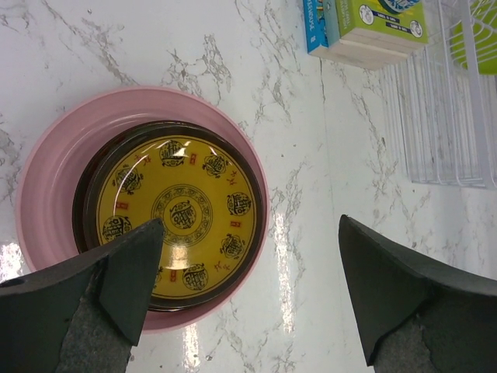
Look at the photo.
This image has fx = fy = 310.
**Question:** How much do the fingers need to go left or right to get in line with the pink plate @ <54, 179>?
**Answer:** left: 142 mm

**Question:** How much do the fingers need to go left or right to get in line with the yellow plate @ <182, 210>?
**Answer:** left: 59 mm

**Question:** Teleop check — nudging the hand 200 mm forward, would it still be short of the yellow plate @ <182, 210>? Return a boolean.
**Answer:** false

